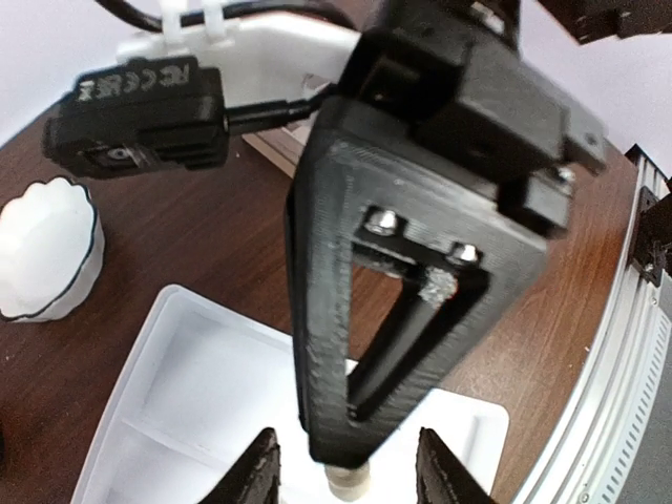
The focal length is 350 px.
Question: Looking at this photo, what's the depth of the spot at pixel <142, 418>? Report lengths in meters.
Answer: approx. 0.222m

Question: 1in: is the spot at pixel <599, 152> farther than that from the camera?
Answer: yes

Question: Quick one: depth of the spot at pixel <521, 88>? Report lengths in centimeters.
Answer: approx. 6.1cm

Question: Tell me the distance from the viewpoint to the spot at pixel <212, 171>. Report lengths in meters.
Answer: approx. 0.328m

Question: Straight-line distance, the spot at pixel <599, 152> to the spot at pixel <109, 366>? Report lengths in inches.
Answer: approx. 12.7in

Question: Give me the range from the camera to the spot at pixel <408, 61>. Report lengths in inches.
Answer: approx. 2.4in

